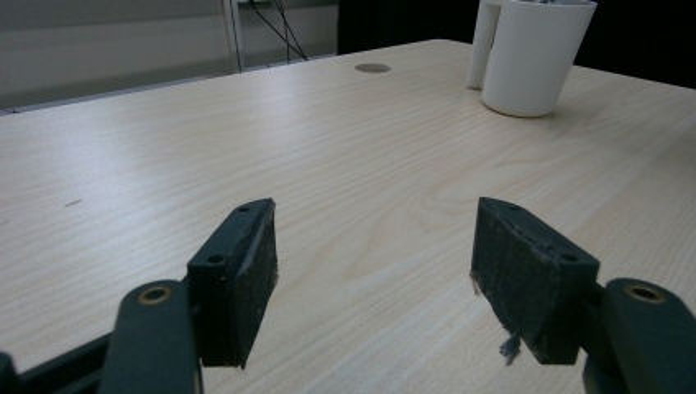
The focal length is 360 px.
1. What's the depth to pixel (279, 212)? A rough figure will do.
Approx. 8 inches
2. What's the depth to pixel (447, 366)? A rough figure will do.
Approx. 5 inches
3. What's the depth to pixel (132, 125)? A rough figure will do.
Approx. 12 inches
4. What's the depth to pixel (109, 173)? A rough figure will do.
Approx. 10 inches
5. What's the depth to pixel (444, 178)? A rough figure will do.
Approx. 10 inches
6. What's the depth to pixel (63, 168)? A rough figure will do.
Approx. 10 inches
